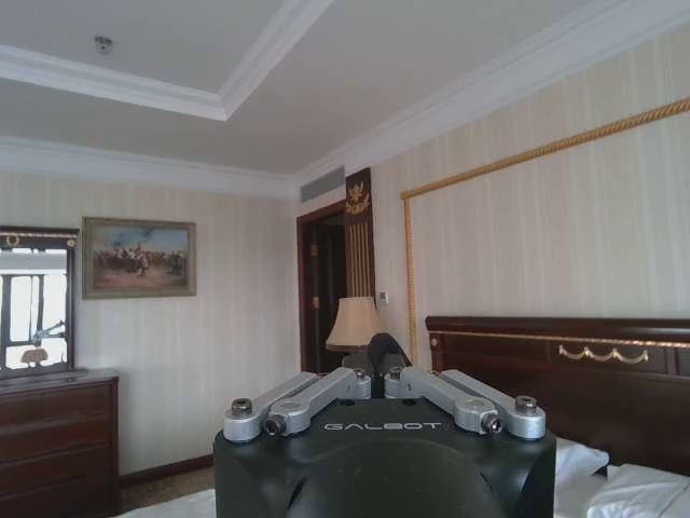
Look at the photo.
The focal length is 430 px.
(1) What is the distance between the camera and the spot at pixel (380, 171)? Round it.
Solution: 3.0 meters
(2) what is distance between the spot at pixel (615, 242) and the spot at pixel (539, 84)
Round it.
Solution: 0.8 meters
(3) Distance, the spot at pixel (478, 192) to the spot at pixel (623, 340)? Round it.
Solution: 1.0 meters
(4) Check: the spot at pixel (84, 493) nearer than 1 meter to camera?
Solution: no
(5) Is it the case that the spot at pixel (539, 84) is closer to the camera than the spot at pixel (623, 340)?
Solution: no
